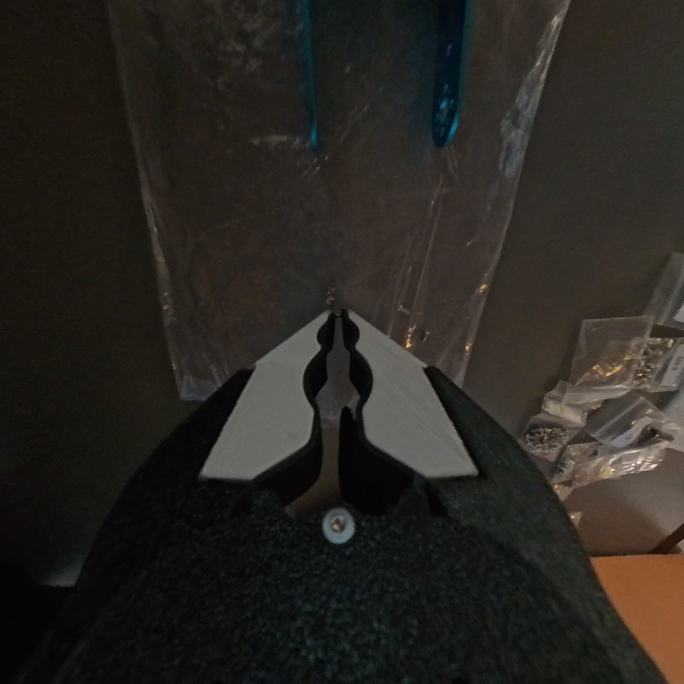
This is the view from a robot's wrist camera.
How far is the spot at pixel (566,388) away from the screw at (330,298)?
6.7in
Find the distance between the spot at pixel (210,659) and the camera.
1.5in
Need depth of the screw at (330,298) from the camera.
6.2in
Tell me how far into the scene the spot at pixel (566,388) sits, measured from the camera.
7.5in
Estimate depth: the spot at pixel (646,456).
8.4in
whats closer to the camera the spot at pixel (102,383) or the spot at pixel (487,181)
the spot at pixel (487,181)
